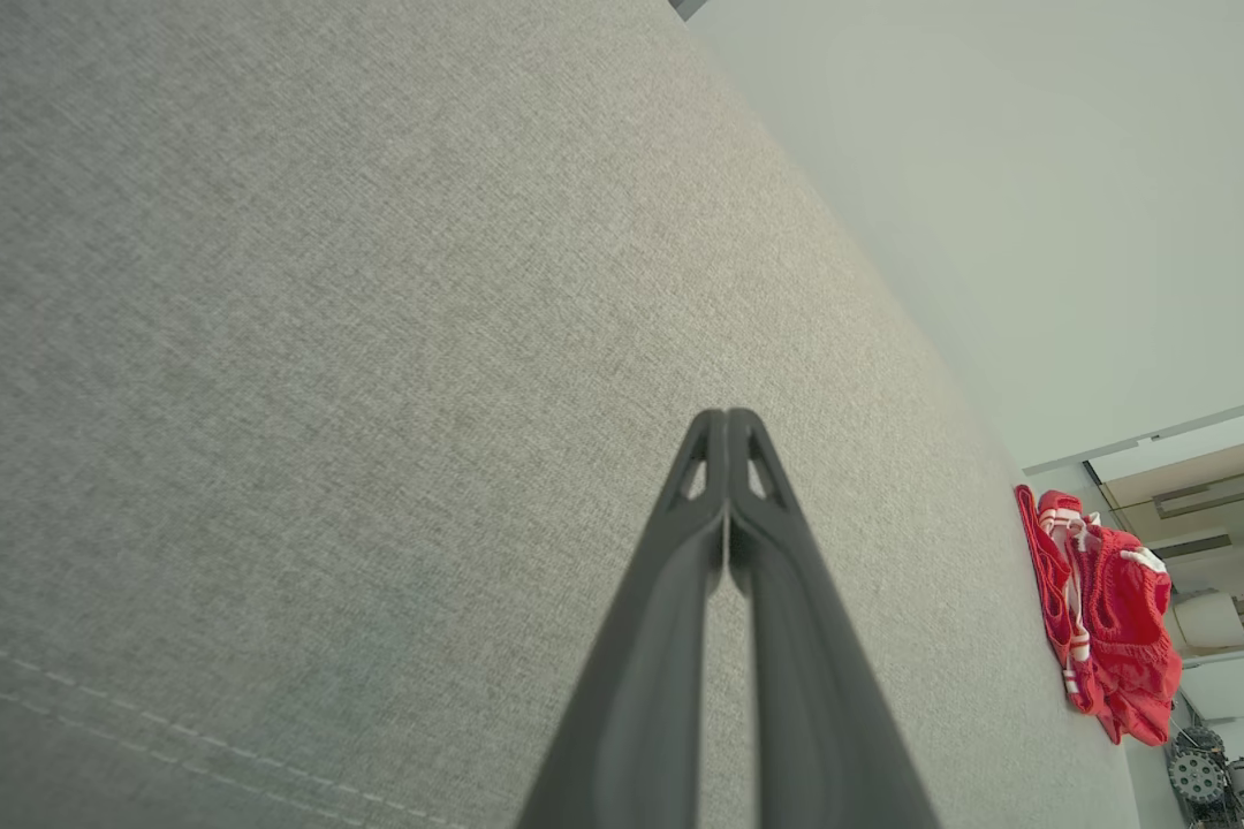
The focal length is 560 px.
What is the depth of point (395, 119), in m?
0.166
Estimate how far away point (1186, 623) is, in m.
3.254
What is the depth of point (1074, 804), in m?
0.374
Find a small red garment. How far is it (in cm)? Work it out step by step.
Position in the image: (1099, 573)
Endpoints: (1088, 516), (1137, 737)
Span in pixels = √((1137 − 1088)² + (737 − 516)²) = 226 px
Real span ≈ 19.6 cm
Depth = focal length × real span / span in pixels = 560 × 19.6 / 226 = 48.6 cm
